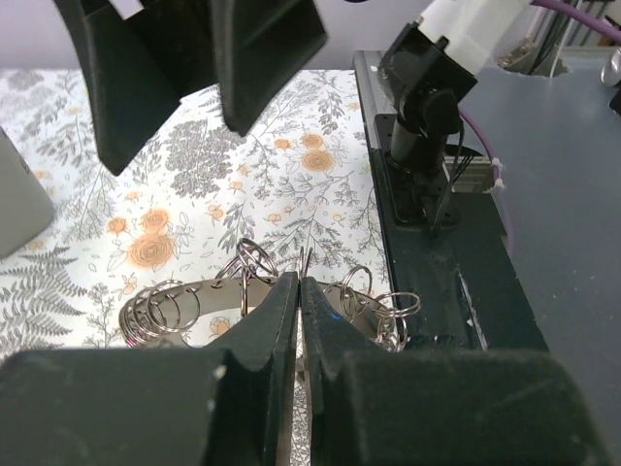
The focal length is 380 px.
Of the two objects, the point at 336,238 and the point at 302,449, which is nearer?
the point at 302,449

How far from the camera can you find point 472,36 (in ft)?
1.08

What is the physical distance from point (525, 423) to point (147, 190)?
45.7 centimetres

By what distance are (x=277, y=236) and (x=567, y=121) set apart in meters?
0.45

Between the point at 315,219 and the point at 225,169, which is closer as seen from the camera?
the point at 315,219

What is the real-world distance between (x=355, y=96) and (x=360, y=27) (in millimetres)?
144

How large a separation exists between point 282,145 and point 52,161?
0.29 metres

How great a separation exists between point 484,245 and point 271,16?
0.32 m

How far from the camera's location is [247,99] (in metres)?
0.15

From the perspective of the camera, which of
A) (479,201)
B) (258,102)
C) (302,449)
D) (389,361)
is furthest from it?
(479,201)

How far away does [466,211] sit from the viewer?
16.46 inches

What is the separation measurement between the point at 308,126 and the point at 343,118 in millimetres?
52

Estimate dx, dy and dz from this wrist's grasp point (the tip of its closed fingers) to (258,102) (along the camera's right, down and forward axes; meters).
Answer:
(-0.017, -0.073, 0.008)

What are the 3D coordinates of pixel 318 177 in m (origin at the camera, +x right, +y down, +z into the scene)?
(0.019, -0.070, 0.453)

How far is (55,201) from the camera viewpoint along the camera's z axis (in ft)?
1.40

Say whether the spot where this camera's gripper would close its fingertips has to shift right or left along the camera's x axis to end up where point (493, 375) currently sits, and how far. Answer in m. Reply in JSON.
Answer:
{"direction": "right", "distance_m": 0.018}

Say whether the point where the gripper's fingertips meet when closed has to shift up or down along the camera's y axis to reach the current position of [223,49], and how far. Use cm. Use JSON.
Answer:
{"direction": "up", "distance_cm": 8.9}

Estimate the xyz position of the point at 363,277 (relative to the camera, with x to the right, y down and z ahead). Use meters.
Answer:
(0.058, 0.039, 0.363)

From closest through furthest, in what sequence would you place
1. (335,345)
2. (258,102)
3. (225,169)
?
(335,345) → (258,102) → (225,169)

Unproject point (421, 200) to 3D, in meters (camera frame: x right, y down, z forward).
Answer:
(0.129, -0.039, 0.412)

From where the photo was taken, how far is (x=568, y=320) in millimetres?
334

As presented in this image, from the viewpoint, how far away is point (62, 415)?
30 millimetres

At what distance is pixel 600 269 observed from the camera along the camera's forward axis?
37.1 centimetres

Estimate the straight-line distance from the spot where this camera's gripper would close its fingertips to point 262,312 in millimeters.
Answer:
49

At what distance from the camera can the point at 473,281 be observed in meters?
0.36

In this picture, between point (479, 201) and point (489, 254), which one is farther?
point (479, 201)

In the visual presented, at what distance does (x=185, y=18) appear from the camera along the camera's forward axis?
20.1 centimetres
